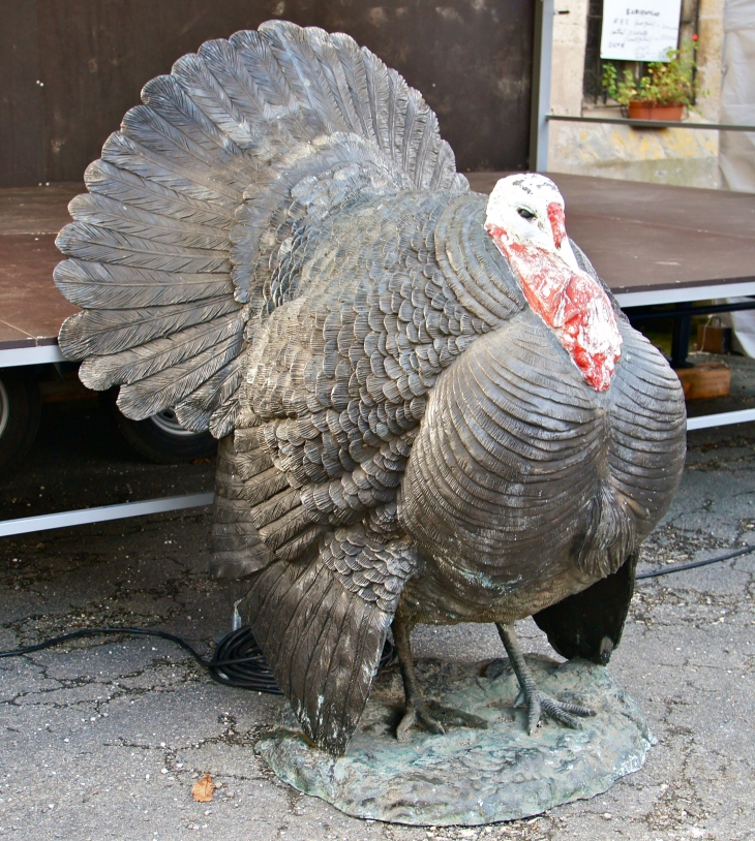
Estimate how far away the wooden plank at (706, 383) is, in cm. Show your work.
Edges: (676, 372), (731, 373)
Actual size ≈ 29.5 cm
Size in pixels = √((731 - 676)² + (373 - 372)²) = 55 px
Focal length ≈ 1120 px
Distance from the camera = focal length · actual size / size in pixels = 1120 · 29.5 / 55 = 600.7 cm
